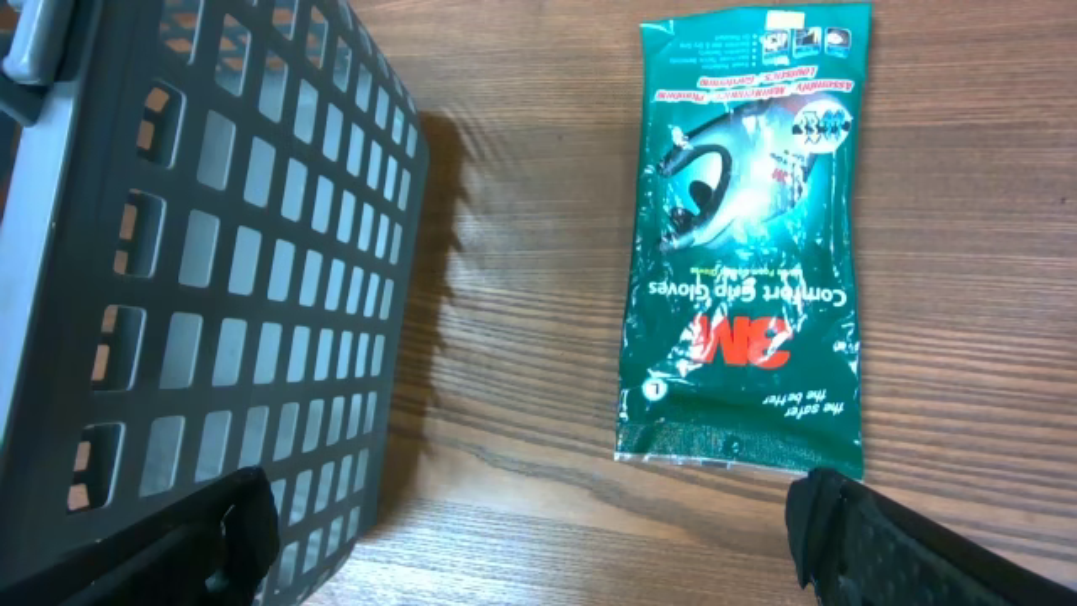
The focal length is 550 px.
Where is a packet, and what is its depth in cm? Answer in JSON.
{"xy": [742, 329], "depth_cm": 33.2}
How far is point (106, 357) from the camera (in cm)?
15.9
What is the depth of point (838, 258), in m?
0.322
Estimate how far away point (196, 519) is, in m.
0.074
